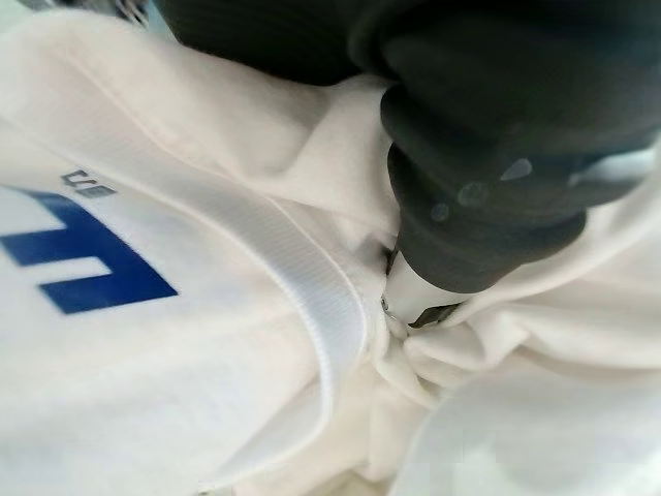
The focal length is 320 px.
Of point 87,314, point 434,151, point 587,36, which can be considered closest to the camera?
point 587,36

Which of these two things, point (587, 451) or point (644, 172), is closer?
point (644, 172)

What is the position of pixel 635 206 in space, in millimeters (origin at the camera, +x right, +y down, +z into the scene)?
(66, -14, 74)

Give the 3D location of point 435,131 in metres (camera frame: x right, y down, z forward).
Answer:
(0.018, -0.025, 0.061)

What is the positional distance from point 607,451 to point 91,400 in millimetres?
133

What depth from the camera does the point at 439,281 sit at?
7.5cm

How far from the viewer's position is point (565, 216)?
2.68 inches

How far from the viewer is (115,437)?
0.09 meters

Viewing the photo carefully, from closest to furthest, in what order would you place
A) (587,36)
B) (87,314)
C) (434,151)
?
(587,36) < (434,151) < (87,314)

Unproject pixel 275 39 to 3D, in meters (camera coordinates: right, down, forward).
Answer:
(-0.016, -0.054, 0.078)

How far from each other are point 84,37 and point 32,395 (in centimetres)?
9.0

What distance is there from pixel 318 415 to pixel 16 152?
111mm

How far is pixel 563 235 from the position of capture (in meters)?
0.07

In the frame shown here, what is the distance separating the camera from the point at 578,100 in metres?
0.05

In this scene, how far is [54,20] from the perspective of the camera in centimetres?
8.1

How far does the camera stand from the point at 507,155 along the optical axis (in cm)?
5.8

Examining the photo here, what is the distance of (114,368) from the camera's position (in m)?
0.09

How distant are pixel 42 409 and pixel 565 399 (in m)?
0.14

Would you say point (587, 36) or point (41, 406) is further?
point (41, 406)

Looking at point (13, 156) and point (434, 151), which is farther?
point (13, 156)

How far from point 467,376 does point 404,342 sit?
0.02 m

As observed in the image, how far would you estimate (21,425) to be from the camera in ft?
0.26
